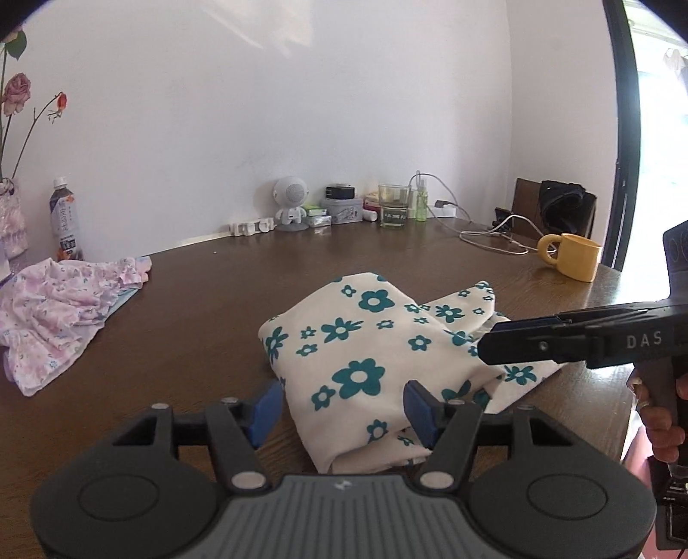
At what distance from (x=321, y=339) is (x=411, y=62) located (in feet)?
3.55

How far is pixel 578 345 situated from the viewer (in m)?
0.12

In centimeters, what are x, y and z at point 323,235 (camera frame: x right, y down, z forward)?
(-4.5, -16.9, 69.6)

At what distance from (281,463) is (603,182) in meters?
1.69

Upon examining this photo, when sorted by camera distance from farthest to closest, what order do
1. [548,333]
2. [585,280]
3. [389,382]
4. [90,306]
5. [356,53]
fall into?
1. [356,53]
2. [585,280]
3. [90,306]
4. [389,382]
5. [548,333]

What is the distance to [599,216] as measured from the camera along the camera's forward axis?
1114 millimetres

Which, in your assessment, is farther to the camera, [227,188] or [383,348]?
[227,188]

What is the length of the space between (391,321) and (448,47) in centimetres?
128.5

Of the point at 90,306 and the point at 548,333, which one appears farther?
the point at 90,306

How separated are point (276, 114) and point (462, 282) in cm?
59.9

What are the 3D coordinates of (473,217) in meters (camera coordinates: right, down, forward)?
(0.591, -0.430, 1.331)

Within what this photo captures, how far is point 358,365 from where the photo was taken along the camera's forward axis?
19.4 cm

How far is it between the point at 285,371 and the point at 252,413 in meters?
0.12

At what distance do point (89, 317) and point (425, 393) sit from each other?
0.39 metres

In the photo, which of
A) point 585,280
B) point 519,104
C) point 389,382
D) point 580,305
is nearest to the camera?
point 389,382

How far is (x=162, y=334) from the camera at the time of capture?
0.32 meters

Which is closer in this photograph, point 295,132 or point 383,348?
point 383,348

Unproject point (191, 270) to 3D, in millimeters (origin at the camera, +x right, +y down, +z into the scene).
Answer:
(-262, -71, 503)

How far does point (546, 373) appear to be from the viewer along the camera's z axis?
0.811ft

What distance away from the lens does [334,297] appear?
260mm

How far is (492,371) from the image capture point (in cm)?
18.5

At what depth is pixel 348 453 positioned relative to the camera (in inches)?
6.76

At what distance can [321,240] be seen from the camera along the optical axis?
66.6 centimetres
